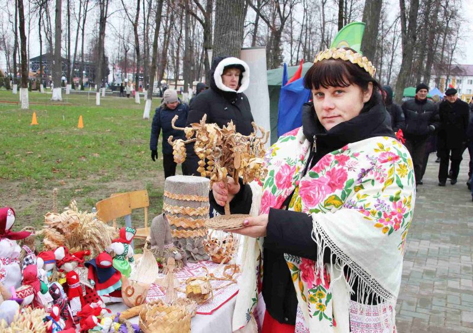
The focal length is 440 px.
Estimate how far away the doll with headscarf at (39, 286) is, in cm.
183.0
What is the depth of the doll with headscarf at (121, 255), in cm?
238.5
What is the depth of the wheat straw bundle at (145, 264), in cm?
241.2
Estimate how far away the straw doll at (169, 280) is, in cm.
235.9
